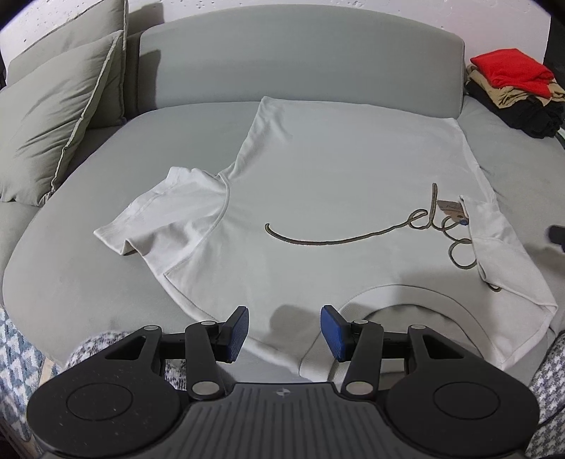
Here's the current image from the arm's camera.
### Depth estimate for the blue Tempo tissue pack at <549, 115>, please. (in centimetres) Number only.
Not in the image

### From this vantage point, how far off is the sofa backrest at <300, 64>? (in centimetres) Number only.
47.0

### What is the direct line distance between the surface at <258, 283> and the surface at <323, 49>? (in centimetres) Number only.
53.1

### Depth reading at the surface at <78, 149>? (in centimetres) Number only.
44.2

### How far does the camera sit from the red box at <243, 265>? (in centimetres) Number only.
Not found

